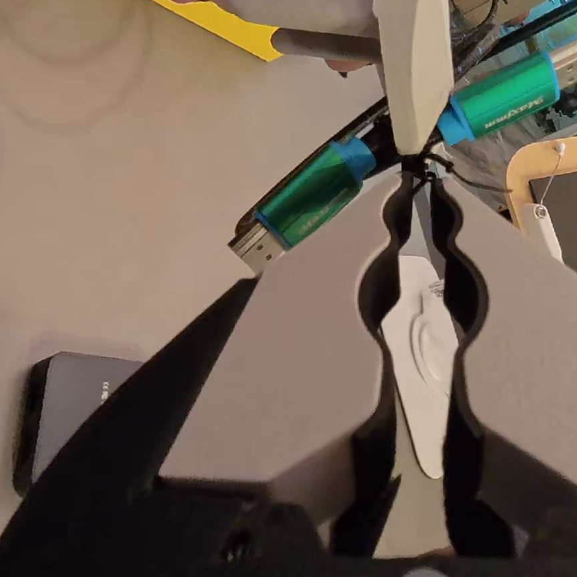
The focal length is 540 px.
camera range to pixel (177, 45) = 16.9 in
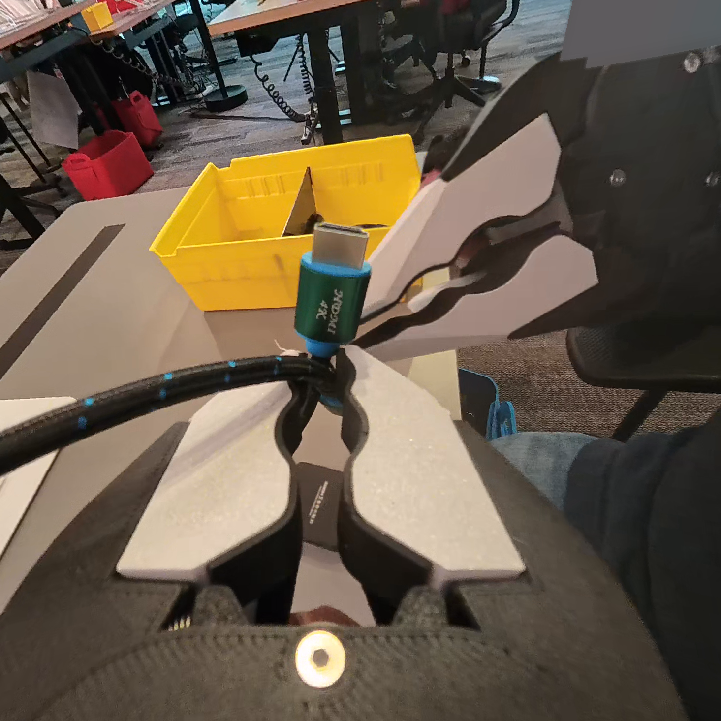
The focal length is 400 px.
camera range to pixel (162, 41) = 134.7 in
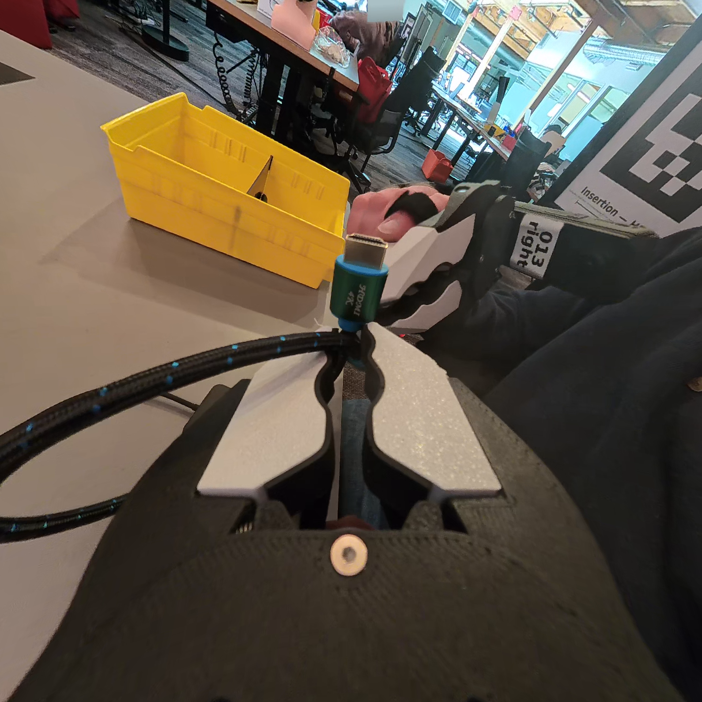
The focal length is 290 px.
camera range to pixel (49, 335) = 10.4 in
